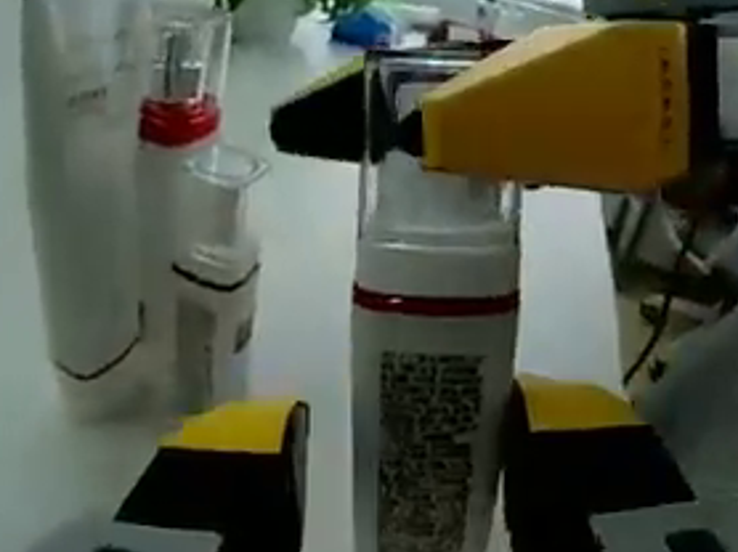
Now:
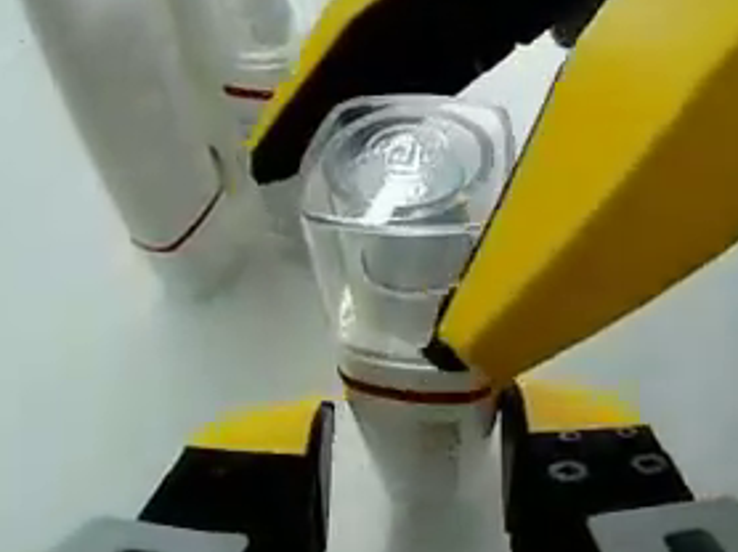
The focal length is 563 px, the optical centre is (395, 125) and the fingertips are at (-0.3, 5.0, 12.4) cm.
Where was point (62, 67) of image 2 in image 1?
[40, 198]
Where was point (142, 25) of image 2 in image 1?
[114, 185]
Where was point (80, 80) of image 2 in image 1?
[52, 216]
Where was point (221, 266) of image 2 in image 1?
[120, 397]
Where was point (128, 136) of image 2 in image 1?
[76, 274]
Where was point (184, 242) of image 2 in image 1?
[98, 377]
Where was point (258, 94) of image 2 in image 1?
[199, 280]
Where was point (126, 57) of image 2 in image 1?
[94, 207]
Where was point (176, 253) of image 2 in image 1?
[88, 383]
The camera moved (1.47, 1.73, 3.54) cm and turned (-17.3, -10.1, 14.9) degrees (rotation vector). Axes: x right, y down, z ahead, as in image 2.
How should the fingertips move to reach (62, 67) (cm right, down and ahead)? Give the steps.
Match in image 1: (40, 198)
Lens distortion: large, but it mostly cancels out here
Without the rotation = (40, 198) rotated by (17.3, 10.1, -14.9) degrees = (175, 98)
Shift in x = 175 − 62 = 113 px
Pixels from centre = 175 − 395 = -220 px
Depth = (focal length × move right − pixels from centre × move ahead) / shift = (563 × 1.47 − (-220) × 3.54) / 113 = (827.61 − (-778.8)) / 113 = 1606.41 / 113 = 14.2 cm
Right of the camera ≈ -9.6 cm
Down from the camera ≈ -1.7 cm
Offset = (right, down, depth) − fingertips = (-9.6, -1.7, 14.2) − (-0.3, 5.0, 12.4) = (-9.3, -6.7, 1.8) cm
Would closing now pinch that exact spot? no
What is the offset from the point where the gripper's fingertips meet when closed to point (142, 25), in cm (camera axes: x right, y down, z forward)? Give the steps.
Match in image 1: (114, 185)
Lens distortion: large, but it mostly cancels out here
Without the rotation = (114, 185) rotated by (17.3, 10.1, -14.9) degrees = (231, 70)
Shift in x = 231 − 142 = 89 px
Pixels from centre = 231 − 395 = -164 px
Depth = (focal length × move right − pixels from centre × move ahead) / shift = (563 × 1.47 − (-164) × 3.54) / 89 = (827.61 − (-580.56)) / 89 = 1408.17 / 89 = 15.8 cm
Right of the camera ≈ -7.8 cm
Down from the camera ≈ -3.1 cm
Offset = (right, down, depth) − fingertips = (-7.8, -3.1, 15.8) − (-0.3, 5.0, 12.4) = (-7.5, -8.1, 3.4) cm
Would closing now pinch that exact spot? no
